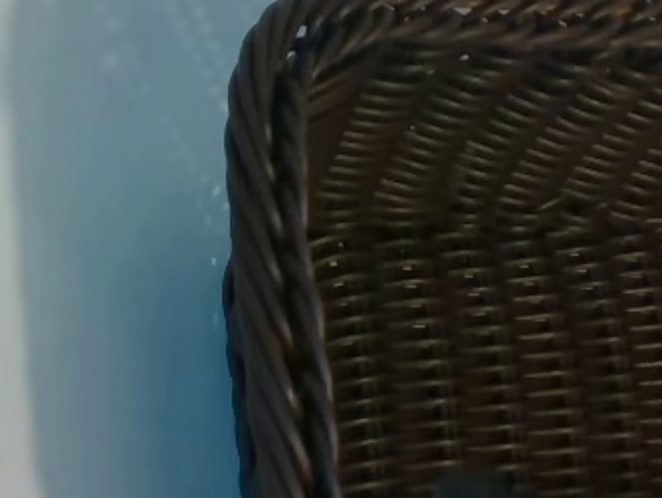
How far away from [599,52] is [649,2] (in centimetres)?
1.2

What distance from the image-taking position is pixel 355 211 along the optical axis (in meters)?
0.204

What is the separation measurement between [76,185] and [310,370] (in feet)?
0.236

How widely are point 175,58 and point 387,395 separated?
3.17 inches

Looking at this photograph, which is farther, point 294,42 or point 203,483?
point 203,483

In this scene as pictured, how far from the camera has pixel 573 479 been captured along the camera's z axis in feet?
0.712

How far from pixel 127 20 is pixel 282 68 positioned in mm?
63

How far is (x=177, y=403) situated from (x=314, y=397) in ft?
0.197

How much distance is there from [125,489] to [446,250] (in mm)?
79

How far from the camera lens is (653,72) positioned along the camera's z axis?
185 millimetres

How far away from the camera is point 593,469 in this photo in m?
0.219

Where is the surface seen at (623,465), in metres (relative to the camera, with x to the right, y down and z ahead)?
(0.061, 0.045, 0.221)

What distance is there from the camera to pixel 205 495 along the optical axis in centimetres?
20.3

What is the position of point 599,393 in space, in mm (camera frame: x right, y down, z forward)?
(57, 30, 222)

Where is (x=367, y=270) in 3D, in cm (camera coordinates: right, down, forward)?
(0.7, 0.4, 20.7)

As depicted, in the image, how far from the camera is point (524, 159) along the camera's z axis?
7.97 inches

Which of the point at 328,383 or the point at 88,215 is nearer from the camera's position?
the point at 328,383

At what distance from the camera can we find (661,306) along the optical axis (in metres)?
0.229

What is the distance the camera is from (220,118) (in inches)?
8.31

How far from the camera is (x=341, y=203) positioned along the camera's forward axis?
7.96 inches
